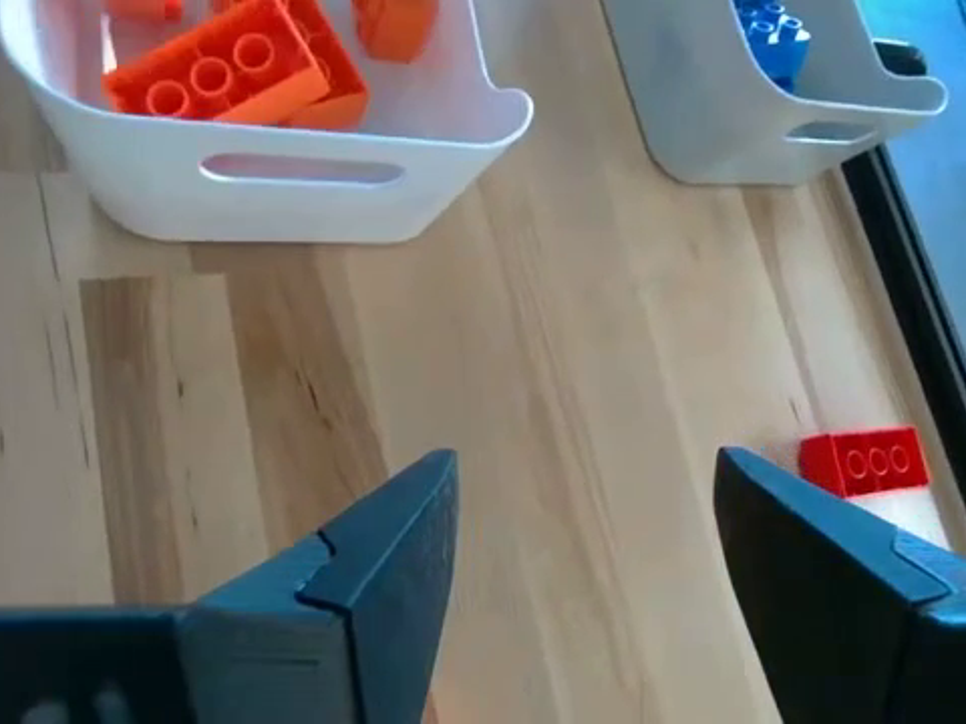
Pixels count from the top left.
Width across the red block @ (856, 463), please. Tell me briefly.

The red block @ (856, 463) measures 2.9 centimeters across.

How far is the orange block @ (409, 29) located from the red block @ (856, 463)? Answer in a sentence.

The estimated distance from the red block @ (856, 463) to the orange block @ (409, 29) is 27.9 centimeters.

Given the orange block @ (409, 29) and the red block @ (856, 463), return the one closer to the camera. Answer in a sentence.

Measured from the camera, the closer of the orange block @ (409, 29) and the red block @ (856, 463) is the orange block.

